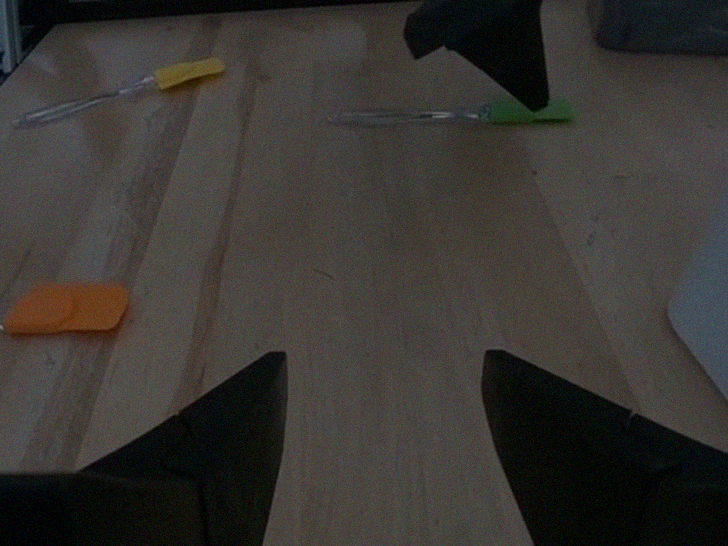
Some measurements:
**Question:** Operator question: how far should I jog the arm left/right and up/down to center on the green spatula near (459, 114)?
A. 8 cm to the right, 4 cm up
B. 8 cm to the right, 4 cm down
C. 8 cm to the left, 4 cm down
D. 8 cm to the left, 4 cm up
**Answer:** A. 8 cm to the right, 4 cm up

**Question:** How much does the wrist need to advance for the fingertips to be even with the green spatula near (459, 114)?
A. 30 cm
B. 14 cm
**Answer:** A. 30 cm

